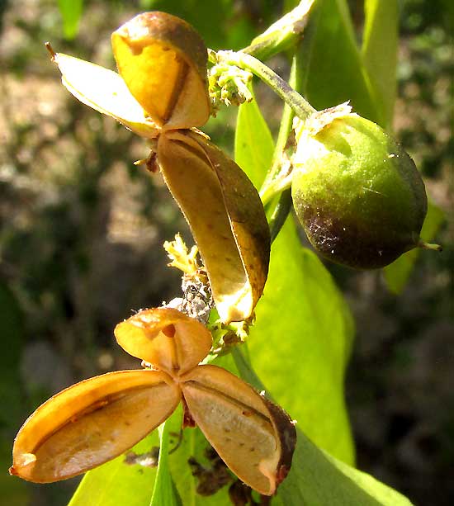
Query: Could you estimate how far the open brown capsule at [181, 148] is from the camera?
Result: ~9 centimeters
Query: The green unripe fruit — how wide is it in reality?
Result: ~1 centimeter
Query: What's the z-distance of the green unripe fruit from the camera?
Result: ~9 centimeters
